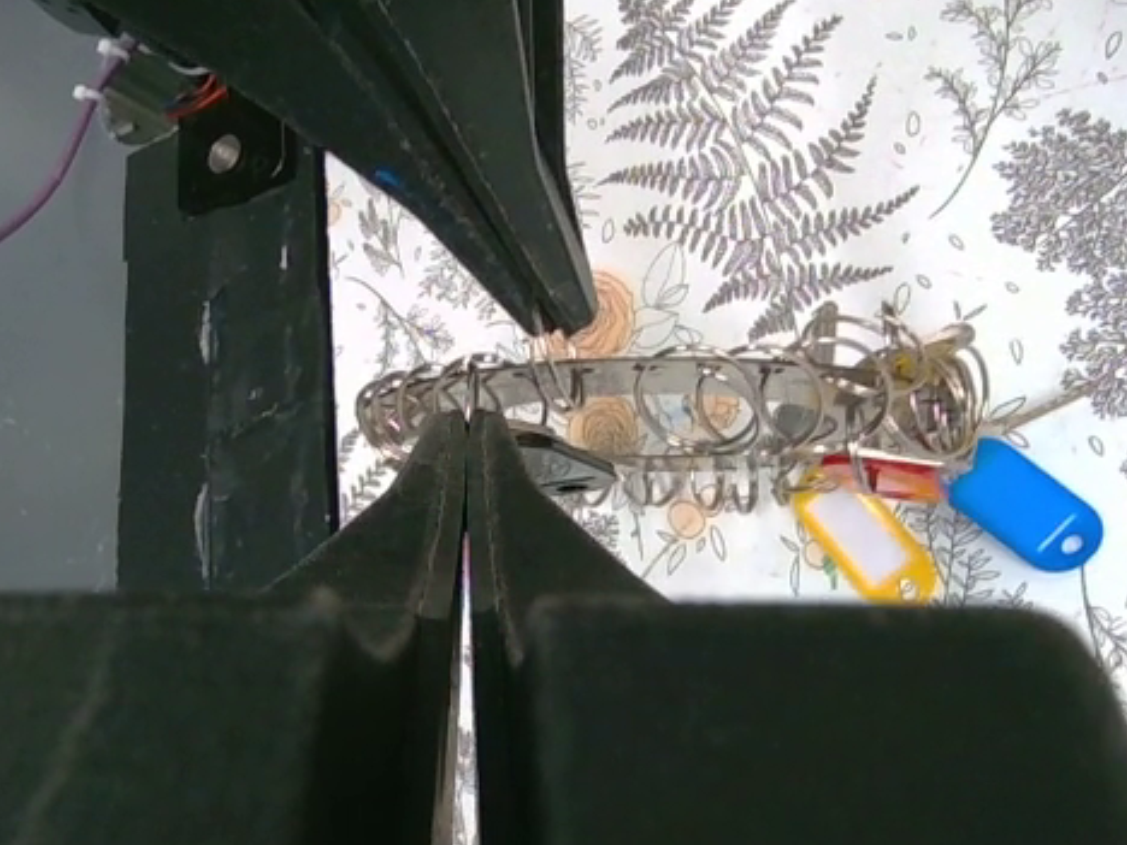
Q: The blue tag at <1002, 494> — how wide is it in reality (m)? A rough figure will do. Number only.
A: 0.02
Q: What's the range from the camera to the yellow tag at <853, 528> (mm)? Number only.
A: 283
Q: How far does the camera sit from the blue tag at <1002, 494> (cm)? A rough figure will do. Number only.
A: 25
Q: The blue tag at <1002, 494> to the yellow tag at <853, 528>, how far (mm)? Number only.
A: 47
